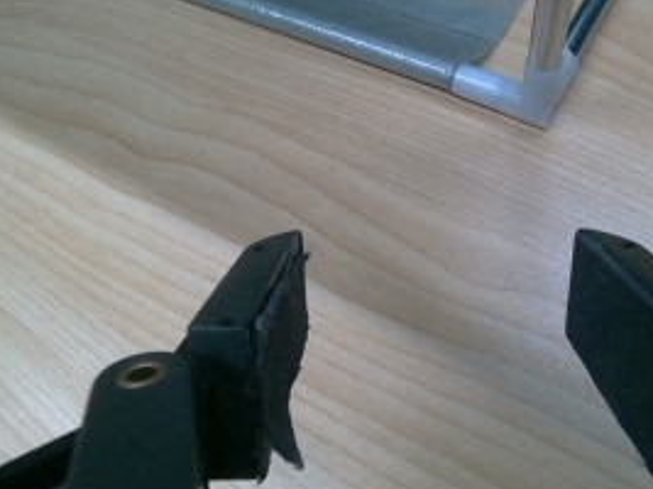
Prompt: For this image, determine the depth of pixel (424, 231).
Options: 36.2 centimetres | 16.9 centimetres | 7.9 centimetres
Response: 16.9 centimetres

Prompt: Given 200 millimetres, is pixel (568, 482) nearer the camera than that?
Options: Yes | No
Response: Yes

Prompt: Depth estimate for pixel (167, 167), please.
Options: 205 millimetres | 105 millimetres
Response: 205 millimetres

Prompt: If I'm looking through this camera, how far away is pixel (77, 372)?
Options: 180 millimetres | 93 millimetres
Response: 180 millimetres

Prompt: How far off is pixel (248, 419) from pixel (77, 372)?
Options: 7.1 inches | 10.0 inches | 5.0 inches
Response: 5.0 inches

